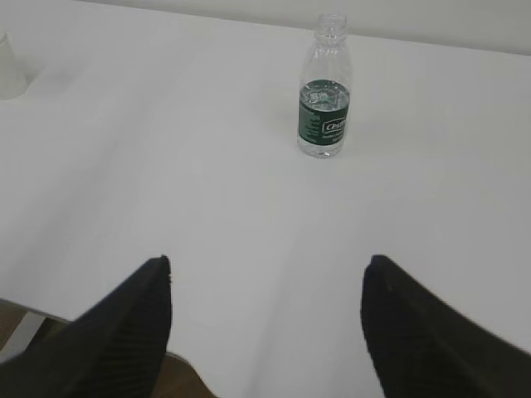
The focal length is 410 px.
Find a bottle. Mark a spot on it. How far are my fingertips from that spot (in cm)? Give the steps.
Where the fingertips would meet: pixel (263, 270), depth ≈ 12.1 cm
Bottle: pixel (323, 88), depth ≈ 44.4 cm
Forward = object depth - fingertip depth = 44.4 - 12.1 = 32.3 cm
Right of the fingertips ≈ 6.3 cm
Down from the fingertips ≈ -13.1 cm
Straight-line distance = √(forward² + right² + down²) = √(32.3² + 6.3² + (-13.1)²) = 35.4 cm
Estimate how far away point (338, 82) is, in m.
0.442
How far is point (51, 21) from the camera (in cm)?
76.5
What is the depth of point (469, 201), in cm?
46.4
